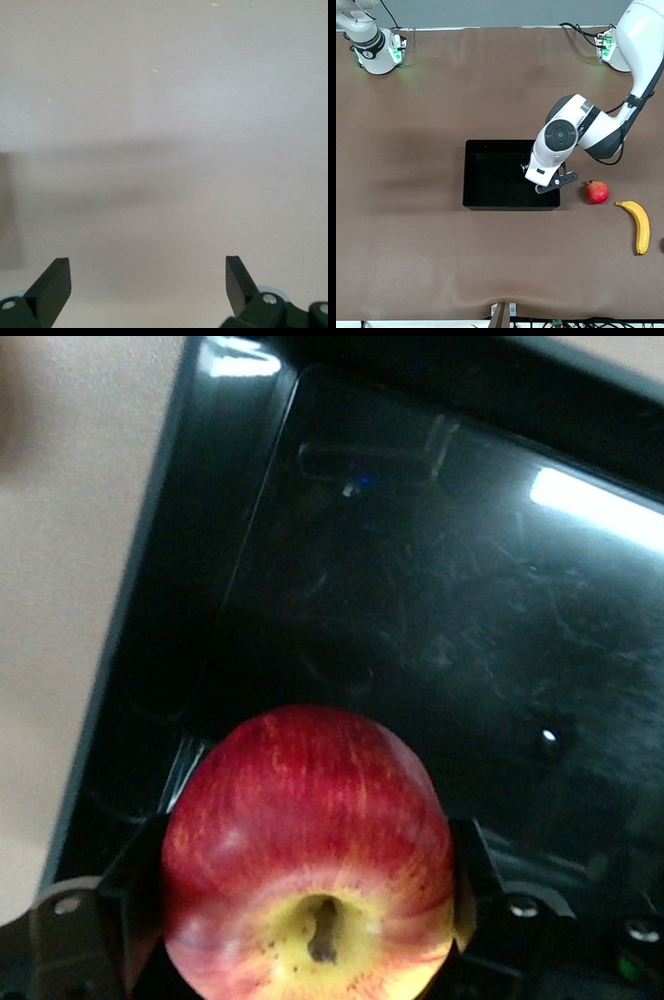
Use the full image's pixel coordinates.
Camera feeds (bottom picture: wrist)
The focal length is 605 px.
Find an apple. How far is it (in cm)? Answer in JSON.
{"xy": [308, 839], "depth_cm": 12.2}
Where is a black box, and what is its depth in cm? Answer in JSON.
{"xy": [470, 594], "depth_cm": 24.5}
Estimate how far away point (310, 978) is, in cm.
13.0
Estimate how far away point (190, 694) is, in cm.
25.5
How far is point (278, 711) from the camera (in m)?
0.159
